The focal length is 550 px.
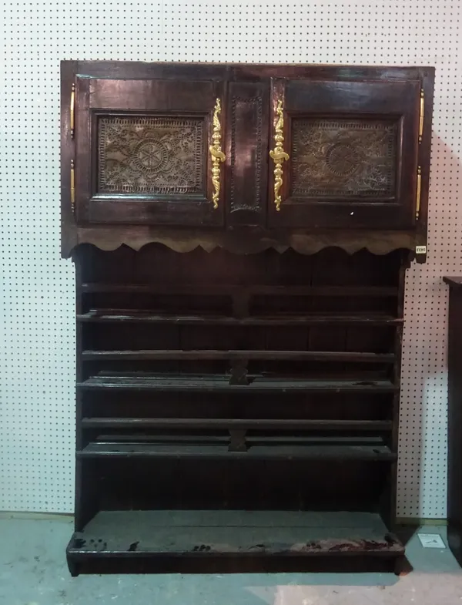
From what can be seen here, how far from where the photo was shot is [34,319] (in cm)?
217

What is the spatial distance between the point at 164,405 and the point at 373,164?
1.18 metres

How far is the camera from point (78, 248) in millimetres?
1968

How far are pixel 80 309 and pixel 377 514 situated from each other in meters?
1.41

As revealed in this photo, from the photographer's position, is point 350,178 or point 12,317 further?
point 12,317

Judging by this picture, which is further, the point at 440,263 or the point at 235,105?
the point at 440,263

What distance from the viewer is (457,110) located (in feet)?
6.77

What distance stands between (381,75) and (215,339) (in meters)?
1.08

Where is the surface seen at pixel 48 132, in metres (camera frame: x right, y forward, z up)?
(-0.69, 2.07, 0.64)

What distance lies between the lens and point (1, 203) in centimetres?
211

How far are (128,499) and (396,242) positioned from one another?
55.9 inches

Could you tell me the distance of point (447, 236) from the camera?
212 centimetres

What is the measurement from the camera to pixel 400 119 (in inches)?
68.7

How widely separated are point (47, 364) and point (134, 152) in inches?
37.4

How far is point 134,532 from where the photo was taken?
6.68ft

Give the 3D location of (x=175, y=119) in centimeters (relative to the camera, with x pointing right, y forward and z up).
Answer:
(-17, 174, 58)

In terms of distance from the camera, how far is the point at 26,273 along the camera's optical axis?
2.15 meters

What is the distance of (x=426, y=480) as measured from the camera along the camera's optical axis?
88.4 inches

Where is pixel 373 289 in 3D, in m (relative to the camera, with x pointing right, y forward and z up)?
(0.52, 2.00, 0.05)

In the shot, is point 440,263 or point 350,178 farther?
point 440,263

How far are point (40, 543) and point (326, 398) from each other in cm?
124
